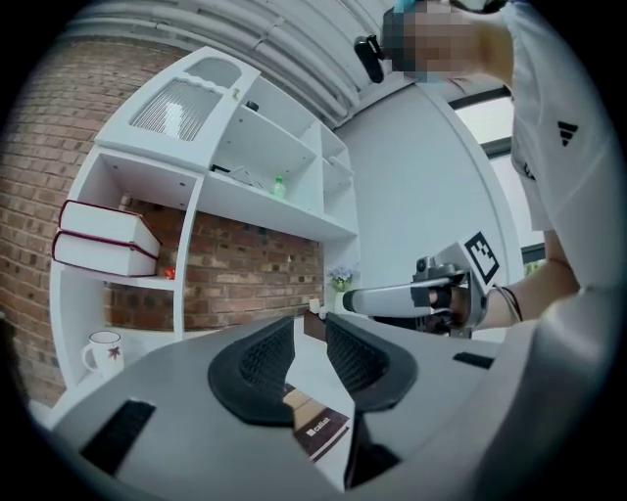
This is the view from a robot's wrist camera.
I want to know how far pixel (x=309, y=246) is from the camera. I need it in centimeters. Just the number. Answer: 92.3
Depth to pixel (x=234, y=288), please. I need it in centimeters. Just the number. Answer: 57.4
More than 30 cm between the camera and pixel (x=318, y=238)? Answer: yes
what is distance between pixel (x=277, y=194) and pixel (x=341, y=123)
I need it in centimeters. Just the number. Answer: 127.0
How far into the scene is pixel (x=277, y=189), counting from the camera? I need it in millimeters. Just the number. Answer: 600
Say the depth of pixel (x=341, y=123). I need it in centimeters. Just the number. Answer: 121.3
